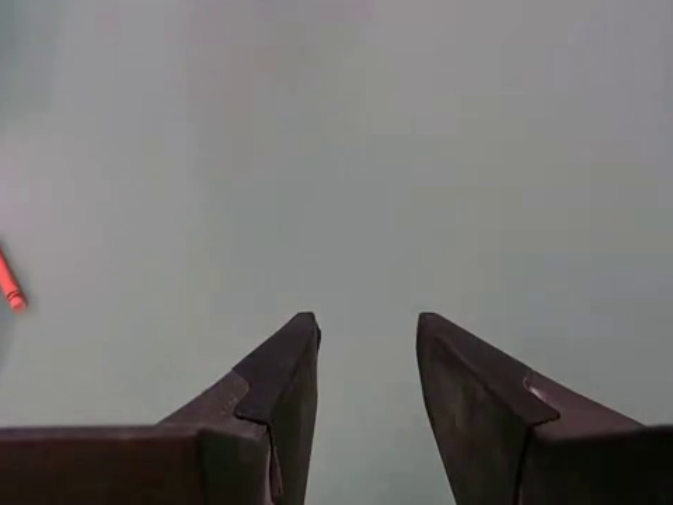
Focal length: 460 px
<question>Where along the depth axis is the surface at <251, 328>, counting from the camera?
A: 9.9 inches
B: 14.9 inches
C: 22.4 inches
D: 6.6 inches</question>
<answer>A</answer>
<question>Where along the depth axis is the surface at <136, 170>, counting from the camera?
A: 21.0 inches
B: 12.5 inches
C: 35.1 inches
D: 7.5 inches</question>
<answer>B</answer>
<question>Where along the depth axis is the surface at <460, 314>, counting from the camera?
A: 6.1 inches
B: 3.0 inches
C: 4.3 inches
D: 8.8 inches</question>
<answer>D</answer>
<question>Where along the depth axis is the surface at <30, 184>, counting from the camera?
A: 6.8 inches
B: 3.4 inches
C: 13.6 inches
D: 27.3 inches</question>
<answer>C</answer>
